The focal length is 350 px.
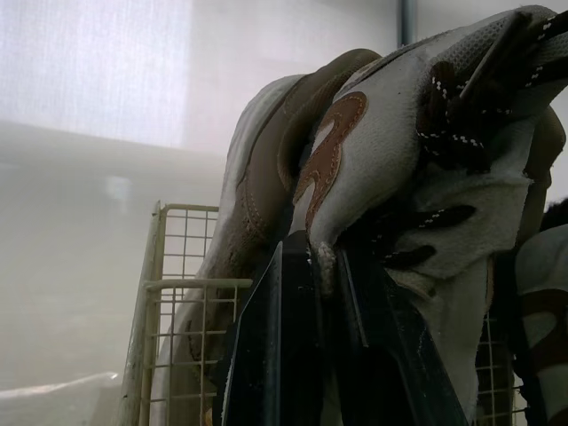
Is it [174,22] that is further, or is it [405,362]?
[174,22]

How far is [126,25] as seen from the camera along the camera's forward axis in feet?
1.814

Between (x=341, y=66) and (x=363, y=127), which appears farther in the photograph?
(x=341, y=66)

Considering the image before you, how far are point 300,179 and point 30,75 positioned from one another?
582 mm

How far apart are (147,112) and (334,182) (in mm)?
549

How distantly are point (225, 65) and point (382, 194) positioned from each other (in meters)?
0.589

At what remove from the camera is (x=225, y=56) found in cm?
60.3

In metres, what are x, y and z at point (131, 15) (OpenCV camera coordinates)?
(-0.250, -0.316, 0.555)

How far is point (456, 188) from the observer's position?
3.39 inches

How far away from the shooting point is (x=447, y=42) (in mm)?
85

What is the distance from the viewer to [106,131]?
0.539m

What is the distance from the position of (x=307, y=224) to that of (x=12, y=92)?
602mm

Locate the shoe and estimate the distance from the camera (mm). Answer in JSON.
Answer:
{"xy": [382, 151], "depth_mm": 81}

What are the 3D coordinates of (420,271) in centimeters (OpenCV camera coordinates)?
(3.4, 1.5, 9.0)

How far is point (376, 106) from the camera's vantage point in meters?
0.088

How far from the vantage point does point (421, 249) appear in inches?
3.53

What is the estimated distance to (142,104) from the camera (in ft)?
1.826
